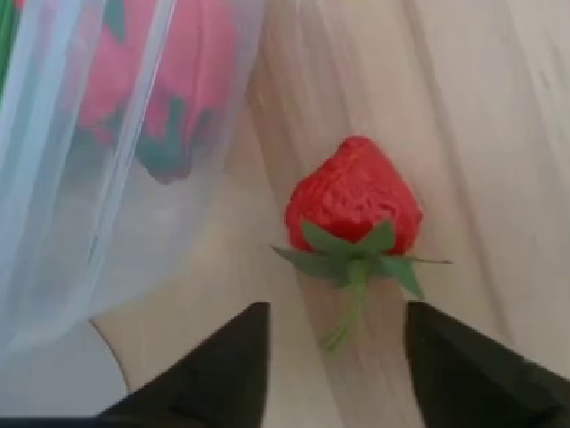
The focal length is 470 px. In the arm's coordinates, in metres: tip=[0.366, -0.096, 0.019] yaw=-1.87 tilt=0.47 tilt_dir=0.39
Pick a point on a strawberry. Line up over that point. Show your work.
Strawberry: at (353, 213)
Spot straight below the gripper: (365, 304)
Error right in the image ~ 0.003 m
Error up in the image ~ 0.025 m
Image right, in the arm's axes = (cos(yaw), sin(yaw)) = (cos(-1.87), sin(-1.87)) = (-0.295, -0.956)
Image up, in the arm's axes = (-sin(yaw), cos(yaw)) = (0.956, -0.295)
Move = error right * image right + error up * image up = 0.003 * (-0.295, -0.956) + 0.025 * (0.956, -0.295) = (0.023, -0.010) m
New position = tip + move = (0.366, -0.096) + (0.023, -0.010) = (0.389, -0.106) m
Distance to move = sqrt(0.023**2 + (-0.010)**2) = 0.025 m
Already lined up (within 0.02 m)? 0.025 >= 0.02, so no
